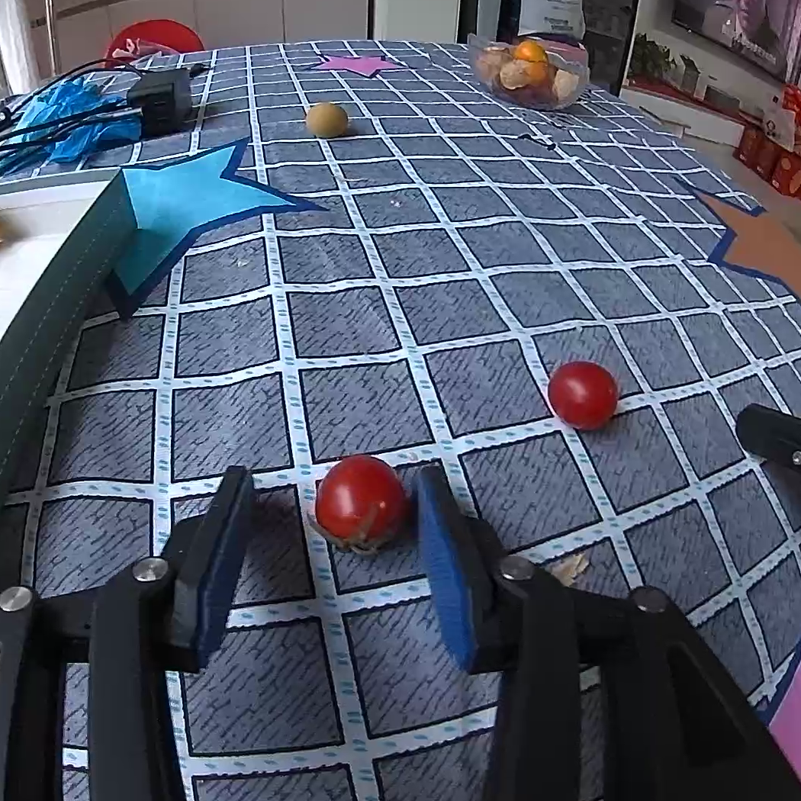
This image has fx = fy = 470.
Suppose you skip the red cherry tomato seen at (361, 504) except when it is nearer the camera than the yellow-brown fruit seen at (326, 119). Do you skip the red cherry tomato seen at (361, 504)?
no
When handing tools across in bottom-to-top image order, which of the red cherry tomato seen at (361, 504) or the yellow-brown fruit seen at (326, 119) passes over first?
the red cherry tomato
Suppose one were moved onto the camera's line of sight to the other, both keeping their distances. Which of the yellow-brown fruit seen at (326, 119) or the red cherry tomato seen at (361, 504) would do the blocking?
the red cherry tomato
